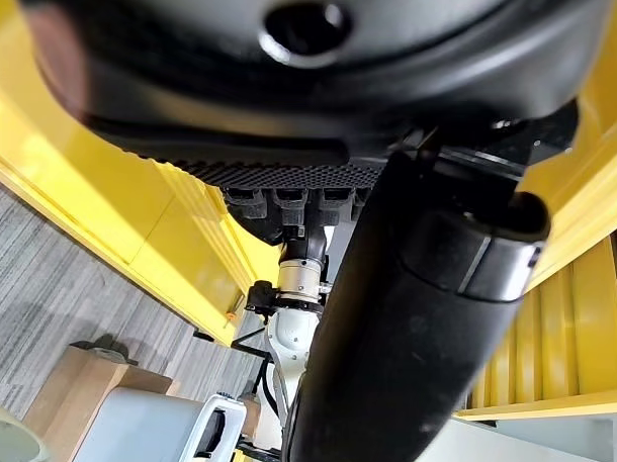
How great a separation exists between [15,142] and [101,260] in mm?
565

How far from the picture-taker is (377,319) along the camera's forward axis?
6.6cm

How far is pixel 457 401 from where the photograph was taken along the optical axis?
2.80 inches

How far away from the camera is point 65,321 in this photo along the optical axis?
942mm

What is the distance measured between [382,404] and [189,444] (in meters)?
0.862

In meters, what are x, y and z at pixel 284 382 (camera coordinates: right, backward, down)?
(-0.025, -0.329, 0.165)

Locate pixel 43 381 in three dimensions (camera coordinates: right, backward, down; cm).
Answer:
(-77.1, -91.0, 44.1)

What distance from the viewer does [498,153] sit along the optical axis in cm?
5.8

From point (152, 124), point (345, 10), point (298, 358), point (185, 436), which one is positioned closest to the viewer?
point (345, 10)

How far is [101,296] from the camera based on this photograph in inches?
41.24

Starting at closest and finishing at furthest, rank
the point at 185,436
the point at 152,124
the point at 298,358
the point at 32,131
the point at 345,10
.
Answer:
1. the point at 345,10
2. the point at 152,124
3. the point at 298,358
4. the point at 32,131
5. the point at 185,436

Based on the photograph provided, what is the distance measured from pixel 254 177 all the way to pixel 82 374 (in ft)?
3.678

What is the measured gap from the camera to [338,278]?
0.077 m

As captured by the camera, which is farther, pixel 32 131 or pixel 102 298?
pixel 102 298

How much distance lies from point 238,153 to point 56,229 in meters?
1.050

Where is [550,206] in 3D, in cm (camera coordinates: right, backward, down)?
(22.2, -27.4, -2.2)

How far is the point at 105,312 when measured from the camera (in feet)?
3.521

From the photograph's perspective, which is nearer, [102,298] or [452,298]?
[452,298]

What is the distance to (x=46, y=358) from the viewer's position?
0.908 m

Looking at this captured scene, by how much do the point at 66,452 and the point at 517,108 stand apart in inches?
46.10

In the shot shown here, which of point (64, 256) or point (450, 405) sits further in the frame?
point (64, 256)

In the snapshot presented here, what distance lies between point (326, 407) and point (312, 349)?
0.015 meters

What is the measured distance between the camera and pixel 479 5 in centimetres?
4.2
